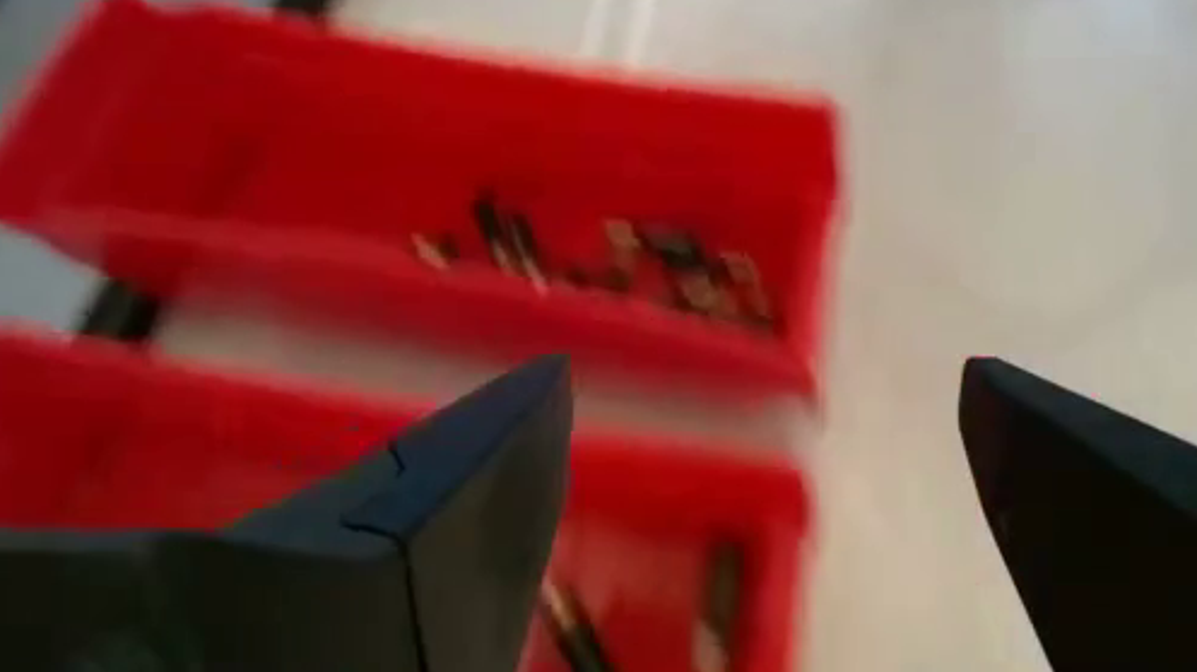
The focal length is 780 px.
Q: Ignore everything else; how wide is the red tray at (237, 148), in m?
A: roughly 0.105 m
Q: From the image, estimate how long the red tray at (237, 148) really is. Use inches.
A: roughly 11.7 in
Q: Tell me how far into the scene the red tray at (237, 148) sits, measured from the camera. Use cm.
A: roughly 35.8 cm
